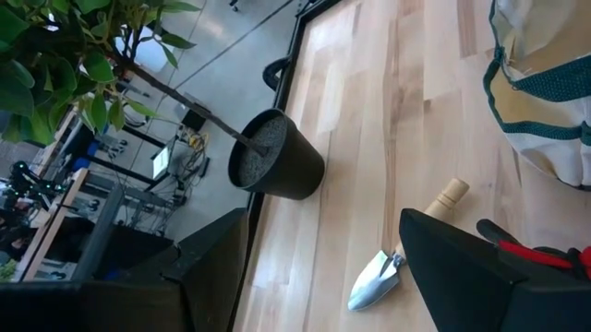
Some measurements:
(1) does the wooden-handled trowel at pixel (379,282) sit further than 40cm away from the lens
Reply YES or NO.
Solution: NO
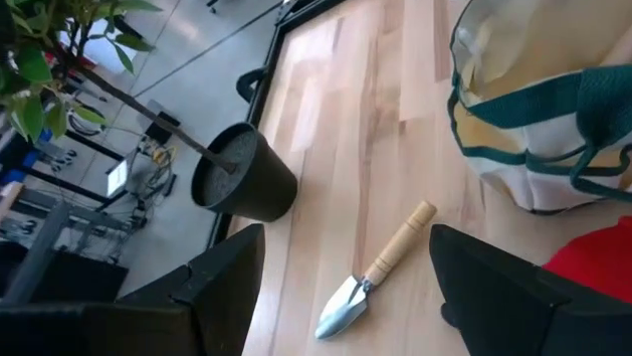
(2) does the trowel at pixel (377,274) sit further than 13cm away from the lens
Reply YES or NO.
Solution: YES
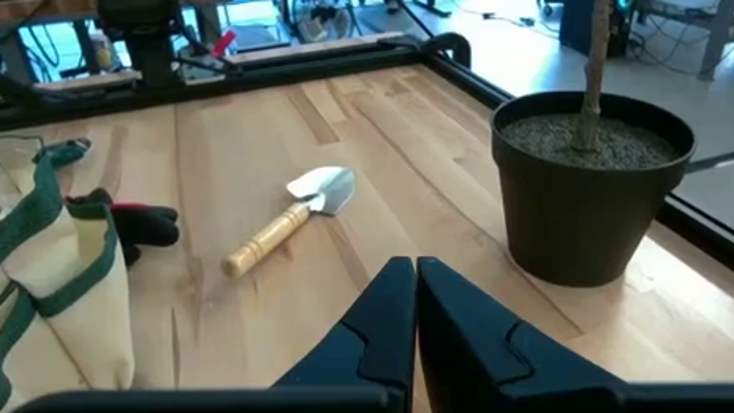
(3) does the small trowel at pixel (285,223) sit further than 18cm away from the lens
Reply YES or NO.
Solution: YES
